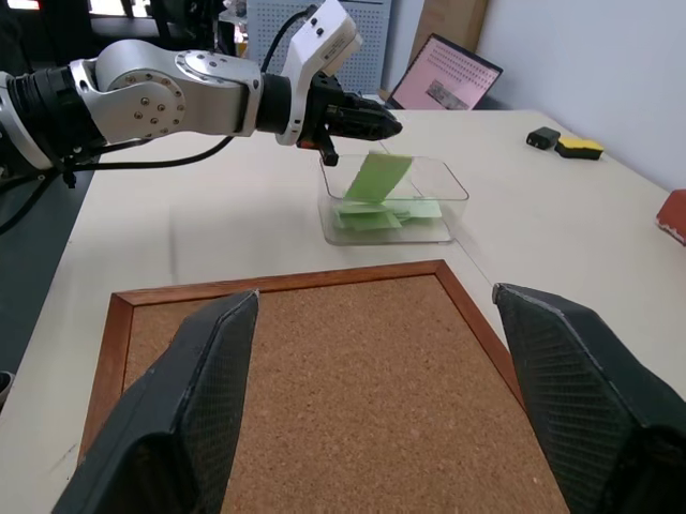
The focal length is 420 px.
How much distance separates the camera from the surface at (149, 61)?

11.1 in

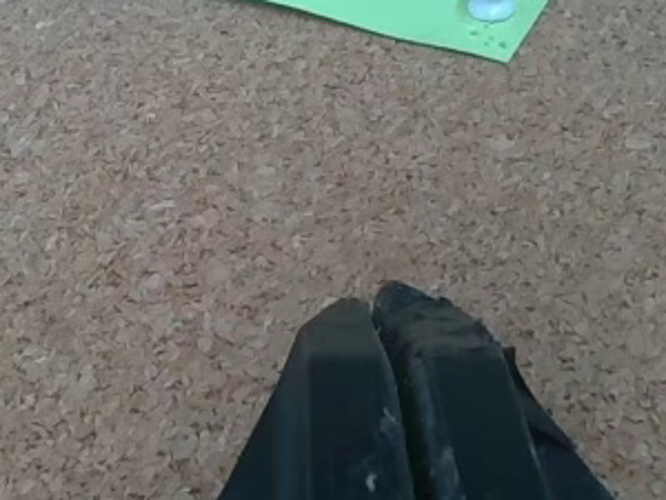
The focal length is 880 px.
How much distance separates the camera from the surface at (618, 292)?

4.3 in

